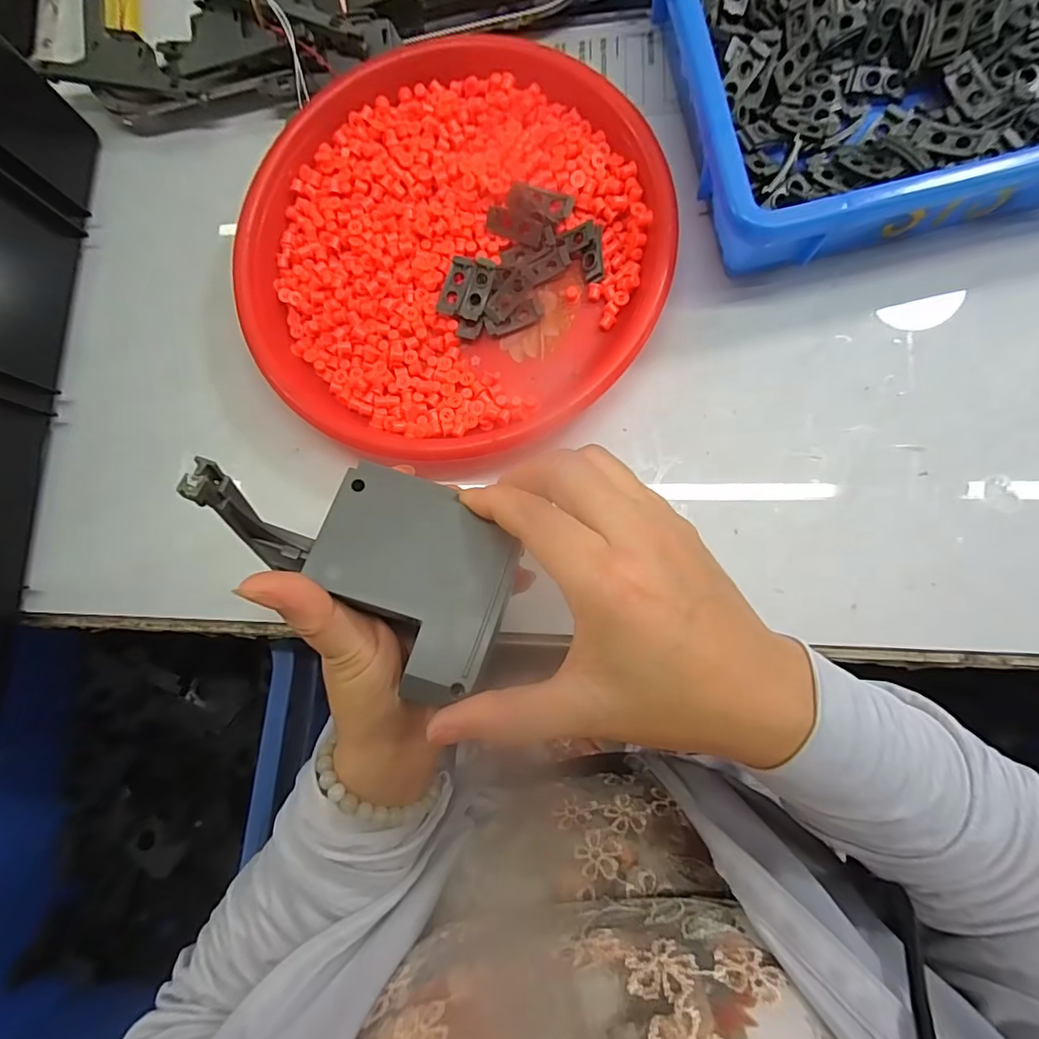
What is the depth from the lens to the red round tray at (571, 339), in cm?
31.1
